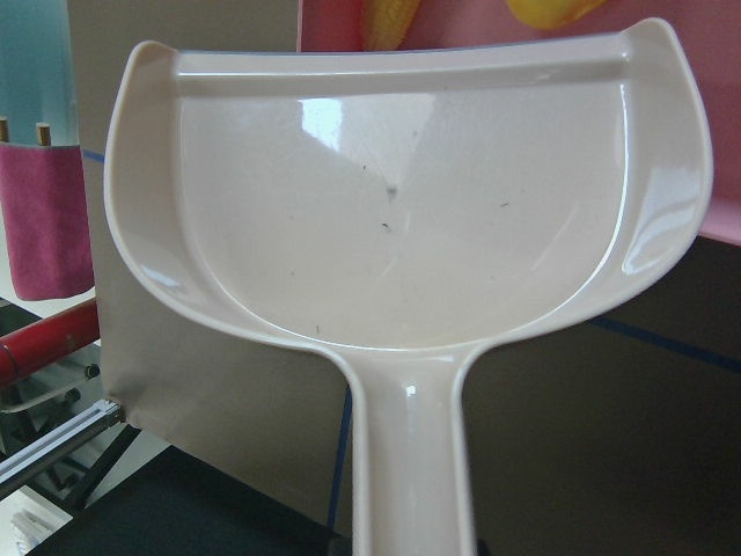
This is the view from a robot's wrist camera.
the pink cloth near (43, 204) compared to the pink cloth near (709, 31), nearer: pink cloth near (709, 31)
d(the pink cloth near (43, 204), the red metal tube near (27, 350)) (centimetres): 21
